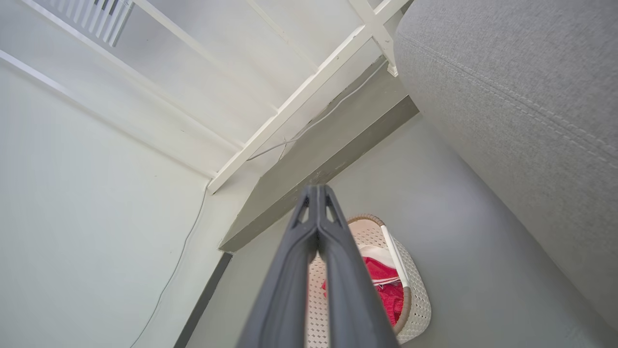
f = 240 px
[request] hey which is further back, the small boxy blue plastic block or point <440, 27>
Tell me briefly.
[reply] I don't see a small boxy blue plastic block.
